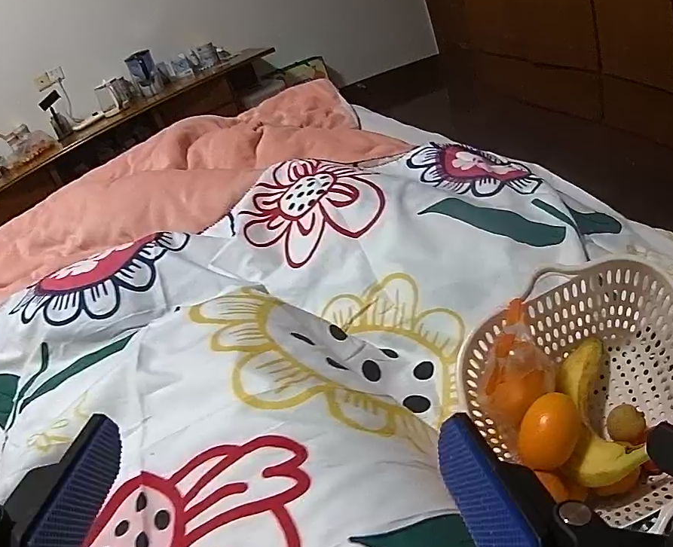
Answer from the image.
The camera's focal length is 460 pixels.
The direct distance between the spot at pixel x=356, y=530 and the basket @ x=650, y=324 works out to 25.2 cm.
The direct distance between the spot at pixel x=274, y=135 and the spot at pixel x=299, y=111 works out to 35.9 cm.
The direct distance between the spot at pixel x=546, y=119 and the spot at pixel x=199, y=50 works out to 200.2 cm.
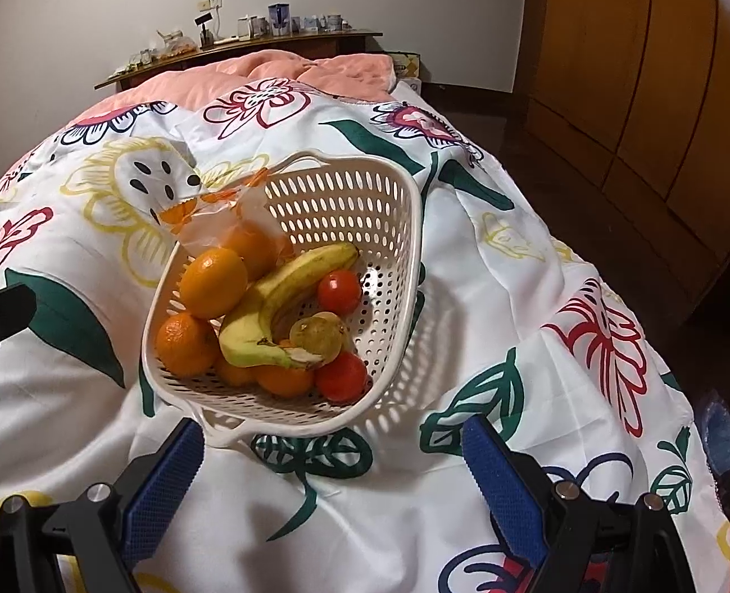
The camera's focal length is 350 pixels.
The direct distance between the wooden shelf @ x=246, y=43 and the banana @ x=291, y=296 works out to 235.6 cm.
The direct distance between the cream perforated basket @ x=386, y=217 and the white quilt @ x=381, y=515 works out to 17.8 cm.
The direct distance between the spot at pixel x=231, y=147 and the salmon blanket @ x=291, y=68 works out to 63.2 cm.
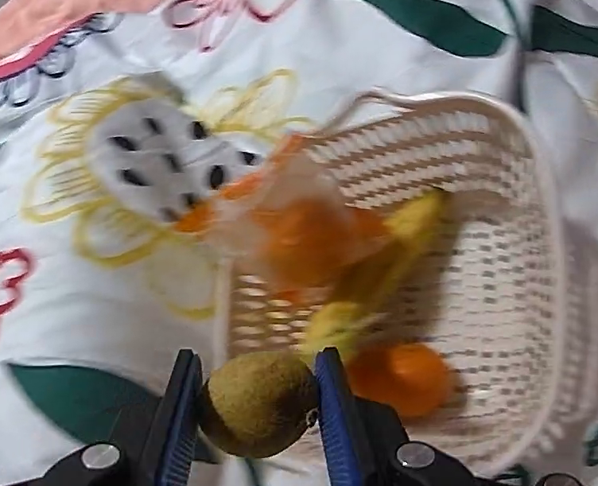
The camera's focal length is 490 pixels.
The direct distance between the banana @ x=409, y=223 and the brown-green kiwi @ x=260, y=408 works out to 16.7 cm.
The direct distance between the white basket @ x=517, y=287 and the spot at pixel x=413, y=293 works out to 5.9 cm.
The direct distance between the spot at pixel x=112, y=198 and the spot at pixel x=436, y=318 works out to 20.1 cm.
